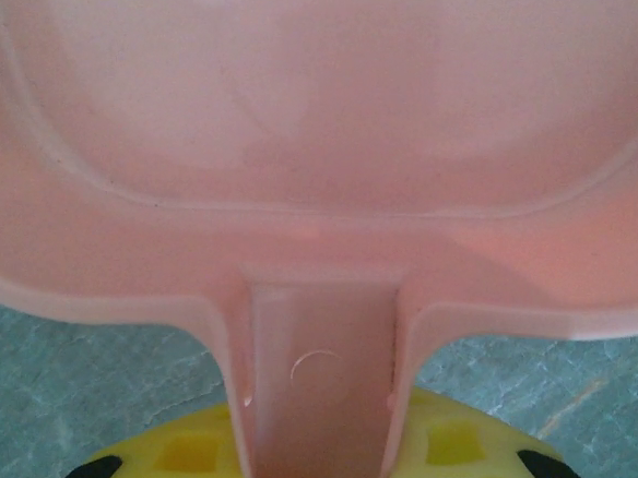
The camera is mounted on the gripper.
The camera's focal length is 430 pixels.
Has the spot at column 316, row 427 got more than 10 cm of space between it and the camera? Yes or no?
no
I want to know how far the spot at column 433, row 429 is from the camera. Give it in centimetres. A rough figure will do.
Around 7 cm.
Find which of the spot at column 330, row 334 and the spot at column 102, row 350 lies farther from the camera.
the spot at column 102, row 350
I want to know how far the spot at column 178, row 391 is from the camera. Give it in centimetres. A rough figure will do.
The camera is 28 cm from the spot at column 178, row 391.
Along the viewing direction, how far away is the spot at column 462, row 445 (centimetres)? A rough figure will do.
The depth is 7 cm.
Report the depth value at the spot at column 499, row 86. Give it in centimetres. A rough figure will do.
Somewhere near 8 cm.
